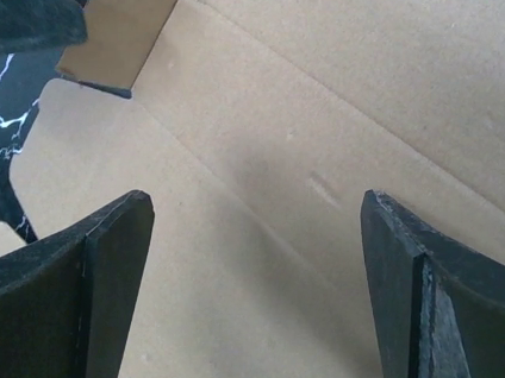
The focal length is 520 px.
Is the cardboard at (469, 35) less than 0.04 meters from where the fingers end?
nope
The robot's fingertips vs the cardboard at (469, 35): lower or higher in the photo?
lower
